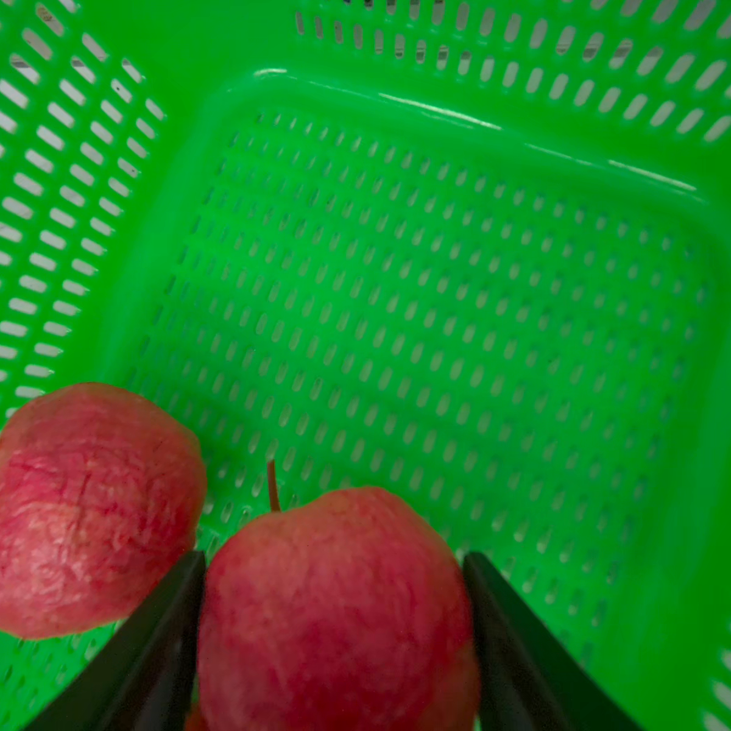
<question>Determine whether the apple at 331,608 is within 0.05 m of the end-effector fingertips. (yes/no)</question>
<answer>Yes.</answer>
